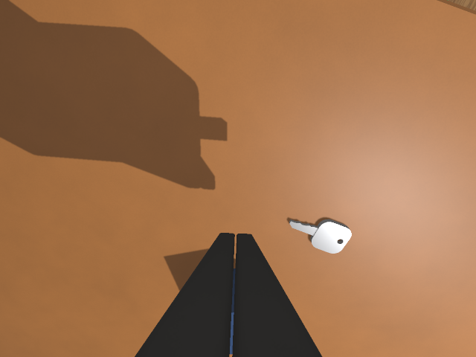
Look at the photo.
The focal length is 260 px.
<question>What's the approach distance from the fingertips to the key at x=325, y=234?
a: 3.0cm b: 1.7cm c: 0.9cm d: 5.3cm</question>
<answer>a: 3.0cm</answer>
<question>how much to nudge the hand left or right for the key at x=325, y=234
a: 5.9cm to the right b: 5.9cm to the left</question>
<answer>a: 5.9cm to the right</answer>
<question>How much must you move, and which ways, to put your fingers on the point at x=261, y=144?
a: 1.5cm to the right / 4.2cm up / 3.6cm forward b: 1.5cm to the right / 4.2cm down / 3.6cm forward</question>
<answer>a: 1.5cm to the right / 4.2cm up / 3.6cm forward</answer>
<question>Advance the TCP 1.3cm along its approach direction: would it remain short of the point at x=384, y=326?
a: No b: Yes</question>
<answer>b: Yes</answer>
<question>Lining up with the point at x=384, y=326 — what's the left/right and up/down move for the gripper?
a: 11.9cm to the right / 10.7cm up b: 11.9cm to the left / 10.7cm up c: 11.9cm to the left / 10.7cm down d: 11.9cm to the right / 10.7cm down</question>
<answer>d: 11.9cm to the right / 10.7cm down</answer>
